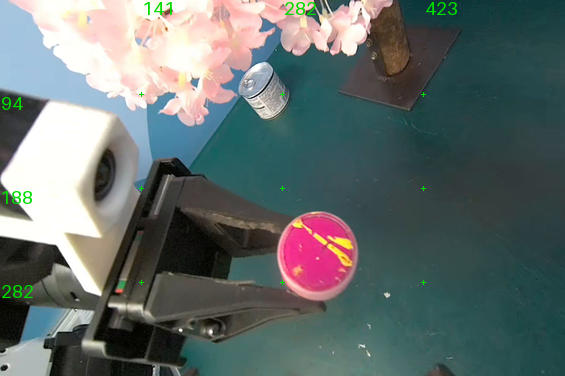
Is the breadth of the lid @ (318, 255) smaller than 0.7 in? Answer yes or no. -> no
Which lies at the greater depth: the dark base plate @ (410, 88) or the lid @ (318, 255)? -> the dark base plate
